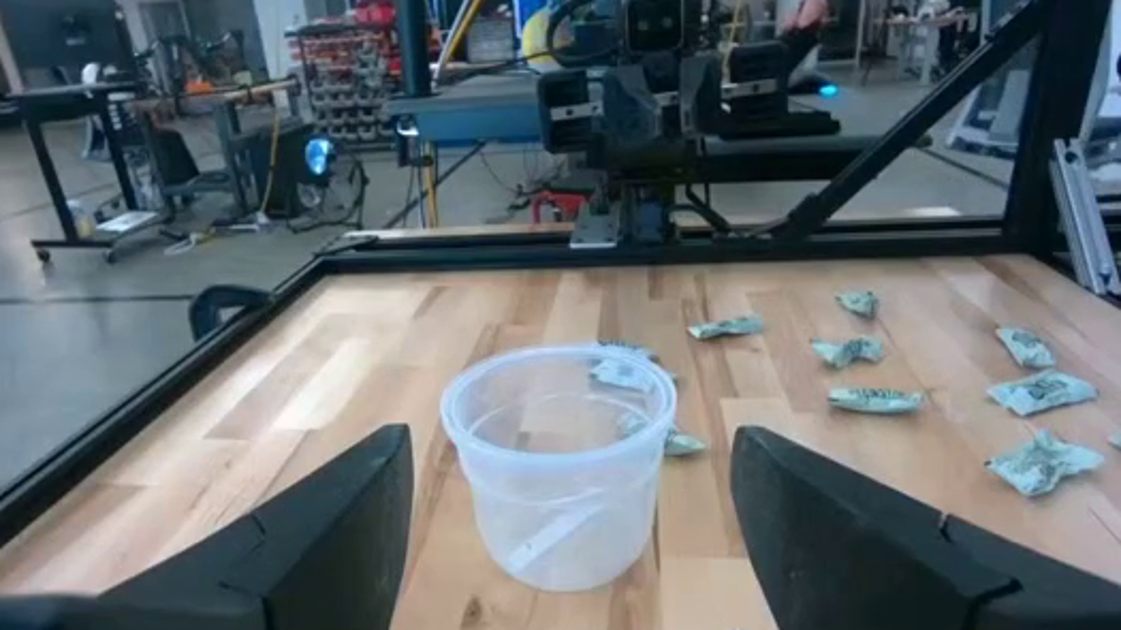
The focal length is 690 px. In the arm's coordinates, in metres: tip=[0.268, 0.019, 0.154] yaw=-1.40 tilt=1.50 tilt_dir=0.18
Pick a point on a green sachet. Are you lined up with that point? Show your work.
Green sachet: at (1045, 460)
Going straight down, the gripper lands: below the image
Gap right in the image ≈ 0.214 m
Gap up in the image ≈ 0.162 m
Image right, in the arm's axes = (cos(yaw), sin(yaw)) = (cos(-1.40), sin(-1.40)) = (0.170, -0.985)
Image up, in the arm's axes = (-sin(yaw), cos(yaw)) = (0.985, 0.170)
Move = gap right × image right + gap up × image up = 0.214 × (0.170, -0.985) + 0.162 × (0.985, 0.170) = (0.196, -0.183) m
New position = tip + move = (0.268, 0.019) + (0.196, -0.183) = (0.464, -0.164) m
Distance to move = √(0.196² + (-0.183)²) = 0.268 m
Lined up (within 0.02 m)? 0.268 ≥ 0.02, so no
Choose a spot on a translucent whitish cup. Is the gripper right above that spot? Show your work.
Translucent whitish cup: at (556, 432)
Going straight down, the gripper lands: below the image
Gap right in the image ≈ 0.000 m
Gap up in the image ≈ 0.146 m
Image right, in the arm's axes = (cos(yaw), sin(yaw)) = (cos(-1.40), sin(-1.40)) = (0.170, -0.985)
Image up, in the arm's axes = (-sin(yaw), cos(yaw)) = (0.985, 0.170)
Move = gap right × image right + gap up × image up = 0.000 × (0.170, -0.985) + 0.146 × (0.985, 0.170) = (0.144, 0.025) m
New position = tip + move = (0.268, 0.019) + (0.144, 0.025) = (0.412, 0.044) m
Distance to move = √(0.144² + 0.025²) = 0.146 m
Lined up (within 0.02 m)? 0.146 ≥ 0.02, so no
